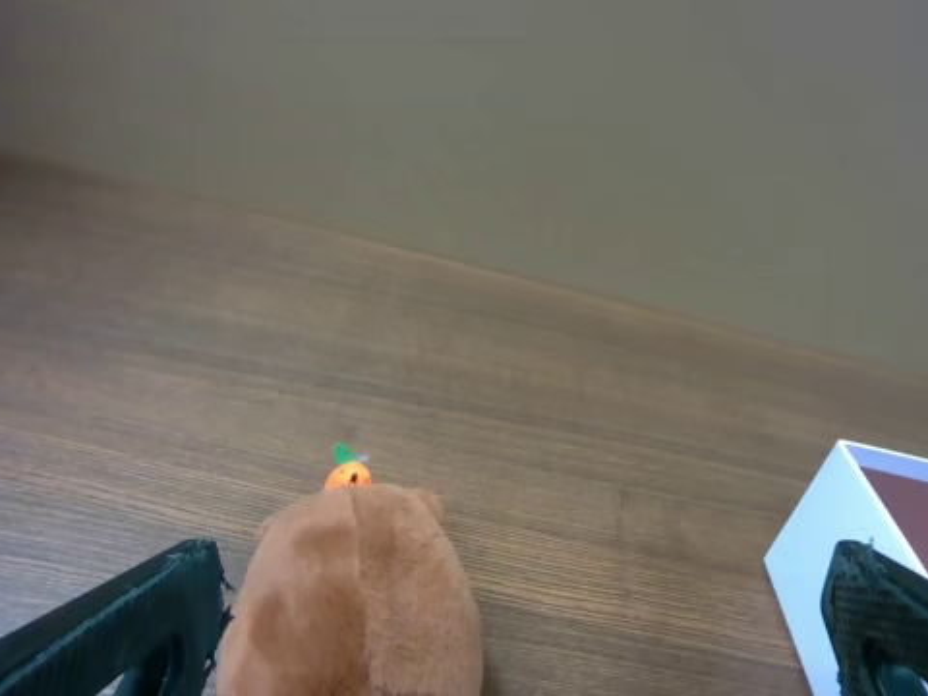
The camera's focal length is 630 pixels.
<question>Tell me whether the plush @ (362, 600) sits left of the fingers. Yes or no?</question>
<answer>Yes</answer>
<question>Distance from the jaw tips to the plush @ (362, 600) along the approach axis? A rough figure will do. Don't use digits.</question>
<answer>Three inches</answer>
<question>Figure out if the end effector must move up or down in its own image frame to point at the plush @ (362, 600).</question>
<answer>Down</answer>
